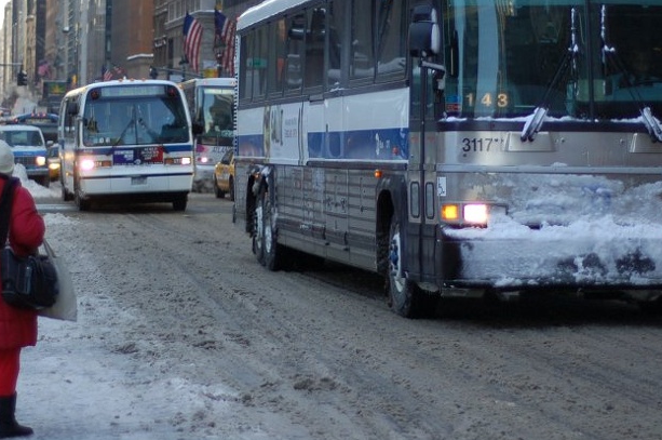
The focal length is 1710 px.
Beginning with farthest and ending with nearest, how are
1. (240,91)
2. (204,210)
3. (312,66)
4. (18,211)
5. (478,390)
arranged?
(204,210) > (240,91) > (312,66) > (478,390) > (18,211)

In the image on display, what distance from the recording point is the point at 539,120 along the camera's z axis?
542 inches

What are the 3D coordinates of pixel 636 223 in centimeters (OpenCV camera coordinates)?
(250, 3, 1408)

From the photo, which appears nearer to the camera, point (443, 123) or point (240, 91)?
point (443, 123)

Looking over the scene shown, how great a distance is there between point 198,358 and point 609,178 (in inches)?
151

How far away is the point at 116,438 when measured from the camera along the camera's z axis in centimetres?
915

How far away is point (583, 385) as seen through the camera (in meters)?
10.9

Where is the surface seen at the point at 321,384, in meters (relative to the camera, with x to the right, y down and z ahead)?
(-0.06, 1.06, 11.07)

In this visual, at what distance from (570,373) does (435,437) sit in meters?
2.61

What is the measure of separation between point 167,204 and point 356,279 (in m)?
23.3

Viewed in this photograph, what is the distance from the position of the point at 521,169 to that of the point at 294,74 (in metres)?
6.43

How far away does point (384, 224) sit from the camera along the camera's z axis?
16.0 m

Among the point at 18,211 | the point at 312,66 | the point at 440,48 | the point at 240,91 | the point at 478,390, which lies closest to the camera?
the point at 18,211

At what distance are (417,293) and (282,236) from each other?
5.59m

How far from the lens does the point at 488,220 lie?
13.9m

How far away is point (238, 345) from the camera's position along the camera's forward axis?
1328cm

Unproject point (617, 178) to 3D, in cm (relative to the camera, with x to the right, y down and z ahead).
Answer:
(234, -34, 1403)

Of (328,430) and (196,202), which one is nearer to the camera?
(328,430)

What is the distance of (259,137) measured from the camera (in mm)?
21970

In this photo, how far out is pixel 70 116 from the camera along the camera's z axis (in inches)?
1623

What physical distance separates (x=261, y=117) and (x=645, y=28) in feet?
27.5

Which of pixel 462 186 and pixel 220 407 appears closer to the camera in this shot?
pixel 220 407

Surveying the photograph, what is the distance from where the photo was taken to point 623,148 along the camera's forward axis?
14.0 meters
